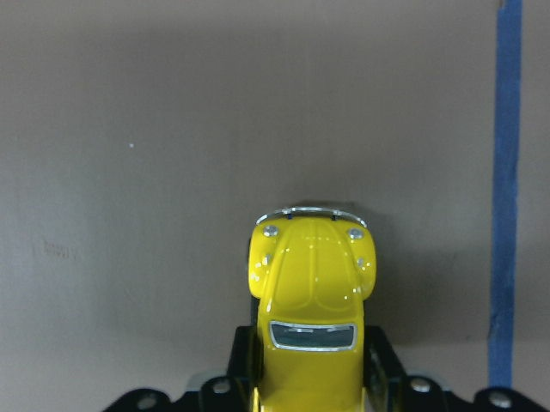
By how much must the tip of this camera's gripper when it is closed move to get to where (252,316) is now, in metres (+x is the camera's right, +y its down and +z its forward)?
(-0.023, -0.012, 0.006)

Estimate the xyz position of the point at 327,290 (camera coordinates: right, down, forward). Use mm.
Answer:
(17, 29, 134)

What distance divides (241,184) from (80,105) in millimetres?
74

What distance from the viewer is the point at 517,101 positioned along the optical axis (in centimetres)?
16.1

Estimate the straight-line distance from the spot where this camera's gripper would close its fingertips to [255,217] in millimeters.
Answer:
58

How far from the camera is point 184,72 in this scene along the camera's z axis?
162 millimetres

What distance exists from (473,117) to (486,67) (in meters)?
0.02

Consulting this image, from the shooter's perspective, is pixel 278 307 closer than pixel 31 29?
Yes

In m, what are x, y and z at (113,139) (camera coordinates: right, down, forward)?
(-0.068, -0.027, 0.165)

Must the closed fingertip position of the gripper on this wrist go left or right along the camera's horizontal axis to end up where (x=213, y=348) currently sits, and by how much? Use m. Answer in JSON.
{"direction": "left", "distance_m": 0.040}

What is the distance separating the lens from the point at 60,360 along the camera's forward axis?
172mm

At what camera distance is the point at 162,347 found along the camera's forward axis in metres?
0.17

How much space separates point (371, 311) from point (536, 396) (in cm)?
8.1

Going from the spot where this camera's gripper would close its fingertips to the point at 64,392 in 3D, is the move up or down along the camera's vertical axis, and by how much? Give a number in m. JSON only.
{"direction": "down", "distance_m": 0.024}

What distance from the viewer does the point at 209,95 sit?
16.3 centimetres

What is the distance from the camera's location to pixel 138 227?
6.59 inches

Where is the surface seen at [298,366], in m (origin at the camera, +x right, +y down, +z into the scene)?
(0.006, 0.052, 0.128)

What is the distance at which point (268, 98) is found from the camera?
0.533 feet

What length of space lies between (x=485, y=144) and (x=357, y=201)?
0.06m

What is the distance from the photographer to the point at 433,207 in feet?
0.54

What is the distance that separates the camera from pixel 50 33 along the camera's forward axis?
162mm

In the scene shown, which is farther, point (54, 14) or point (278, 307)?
point (54, 14)

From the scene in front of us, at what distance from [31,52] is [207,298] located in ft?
0.41

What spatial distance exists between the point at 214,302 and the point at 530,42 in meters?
0.17
